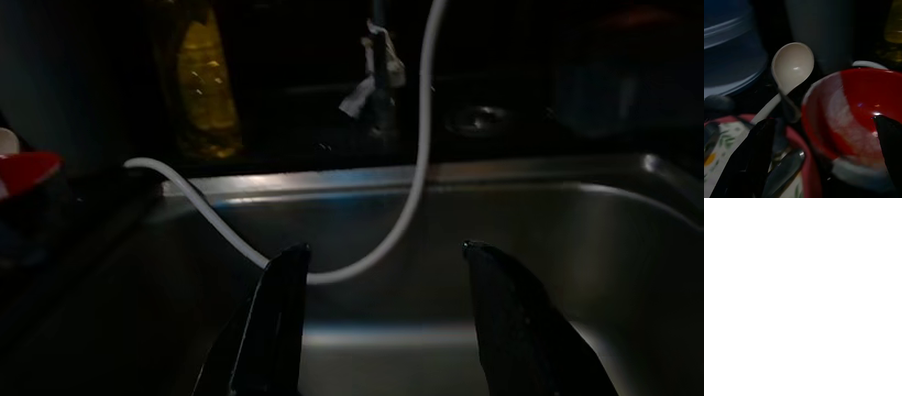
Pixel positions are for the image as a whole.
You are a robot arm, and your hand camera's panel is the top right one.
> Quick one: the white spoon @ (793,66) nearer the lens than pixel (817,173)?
No
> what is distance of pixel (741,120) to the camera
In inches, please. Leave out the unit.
9.0
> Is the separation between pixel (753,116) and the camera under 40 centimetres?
Yes
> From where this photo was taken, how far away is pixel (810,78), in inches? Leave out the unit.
12.0
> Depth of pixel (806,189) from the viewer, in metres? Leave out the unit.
0.153
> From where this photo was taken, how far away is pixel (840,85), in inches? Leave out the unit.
8.2
